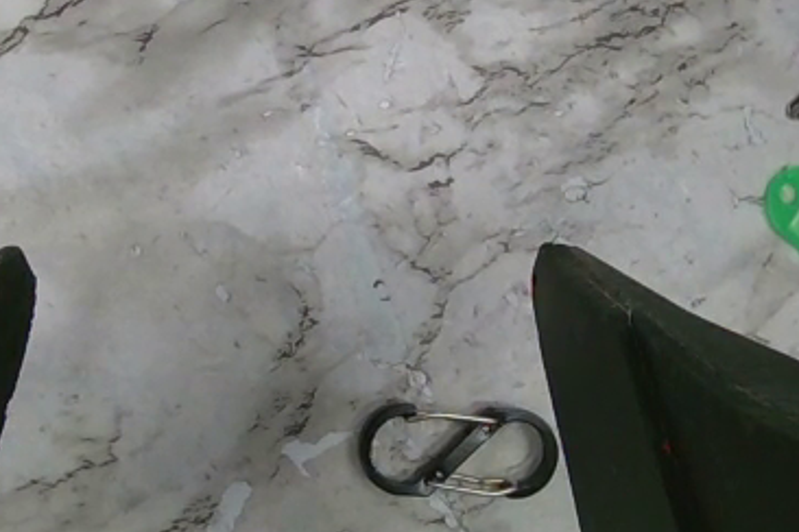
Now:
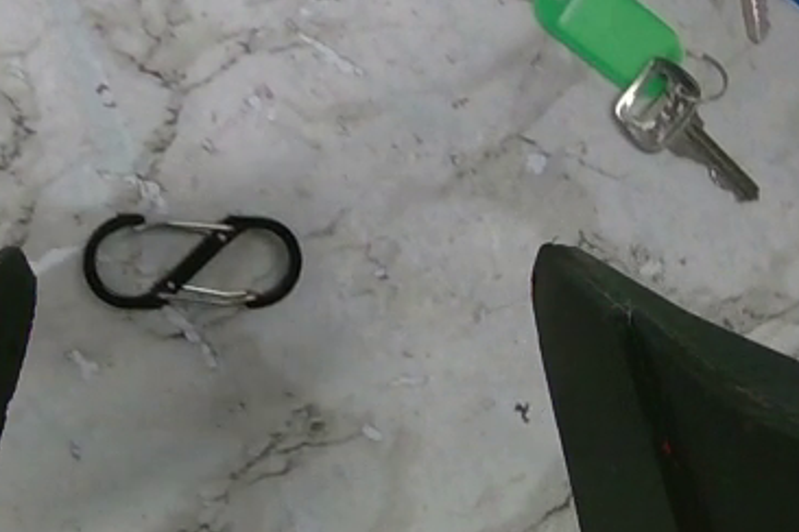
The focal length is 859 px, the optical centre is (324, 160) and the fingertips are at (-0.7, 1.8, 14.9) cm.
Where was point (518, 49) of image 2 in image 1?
[751, 250]
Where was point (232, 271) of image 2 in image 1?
[489, 460]
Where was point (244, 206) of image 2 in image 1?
[501, 398]
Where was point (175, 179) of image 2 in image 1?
[440, 370]
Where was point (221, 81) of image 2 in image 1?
[482, 278]
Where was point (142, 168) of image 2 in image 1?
[411, 359]
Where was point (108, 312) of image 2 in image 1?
[377, 496]
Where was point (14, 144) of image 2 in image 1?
[299, 334]
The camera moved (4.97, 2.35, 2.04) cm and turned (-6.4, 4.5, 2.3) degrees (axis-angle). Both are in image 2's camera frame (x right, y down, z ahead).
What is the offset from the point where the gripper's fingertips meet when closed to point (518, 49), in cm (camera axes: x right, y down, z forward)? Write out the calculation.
In image 1: (751, 250)
Lens distortion: small
With the camera's turn undone = (751, 250) rotated by (6.4, -4.5, -2.3) degrees = (669, 137)
Disparity in x = 669 - 518 = 151 px
Pixels from centre = 669 - 324 = 345 px
Depth = (focal length · move right - pixels from centre · move ahead) / disparity = (859 · 4.97 - 345 · 2.04) / 151 = (4269.23 - 703.8) / 151 = 3565.43 / 151 = 23.6 cm
Right of the camera = (x - centre x) · depth / focal length = (518 - 324) · 23.6 / 859 = 5.3 cm
Down from the camera = (y - centre y) · depth / focal length = (49 - 160) · 23.6 / 859 = -3.0 cm
Offset = (right, down, depth) - fingertips = (5.3, -3.0, 23.6) - (-0.7, 1.8, 14.9) = (6.0, -4.8, 8.7) cm
If I closed now, would that point be between the fingertips? no
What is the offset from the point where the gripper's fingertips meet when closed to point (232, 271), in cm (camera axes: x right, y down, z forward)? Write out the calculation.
In image 1: (489, 460)
Lens distortion: small
With the camera's turn undone = (489, 460) rotated by (6.4, -4.5, -2.3) degrees = (425, 348)
Disparity in x = 425 - 232 = 193 px
Pixels from centre = 425 - 324 = 101 px
Depth = (focal length · move right - pixels from centre · move ahead) / disparity = (859 · 4.97 - 101 · 2.04) / 193 = (4269.23 - 206.04) / 193 = 4063.19 / 193 = 21.1 cm
Right of the camera = (x - centre x) · depth / focal length = (232 - 324) · 21.1 / 859 = -2.3 cm
Down from the camera = (y - centre y) · depth / focal length = (271 - 160) · 21.1 / 859 = 2.7 cm
Offset = (right, down, depth) - fingertips = (-2.3, 2.7, 21.1) - (-0.7, 1.8, 14.9) = (-1.6, 0.9, 6.2) cm
If I closed now, would that point be between the fingertips? no
